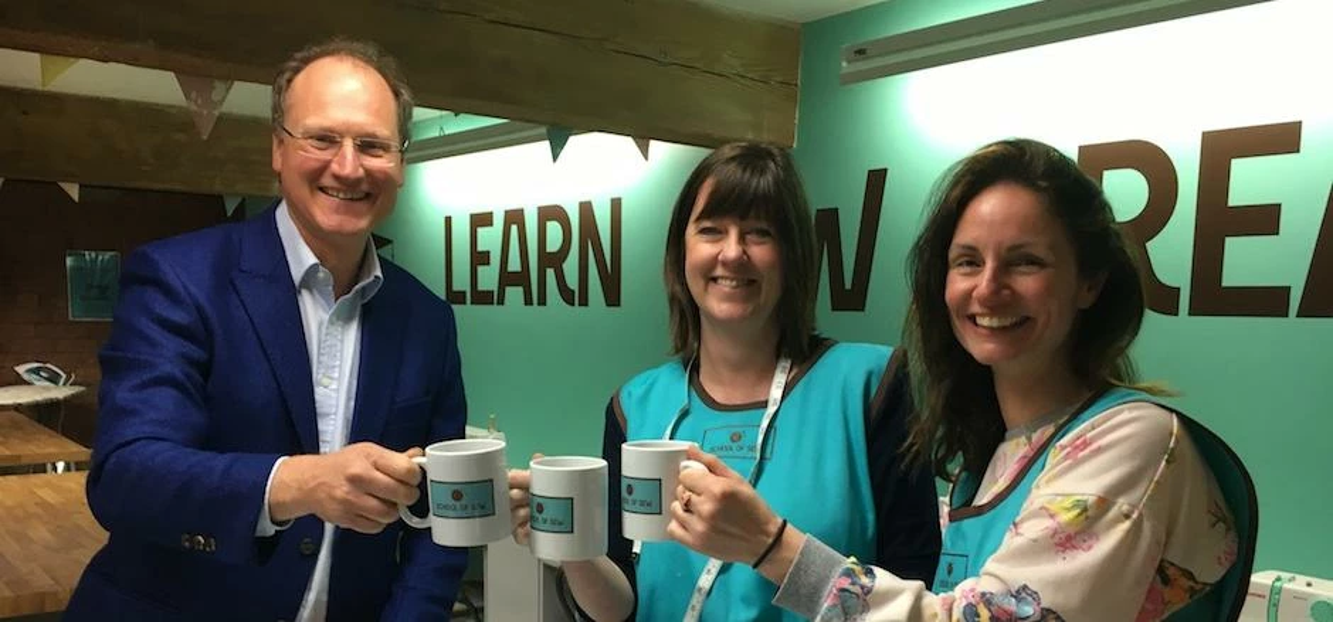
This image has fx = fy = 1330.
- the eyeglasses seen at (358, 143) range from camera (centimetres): 134
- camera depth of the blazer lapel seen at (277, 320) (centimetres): 132
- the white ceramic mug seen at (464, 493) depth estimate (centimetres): 127
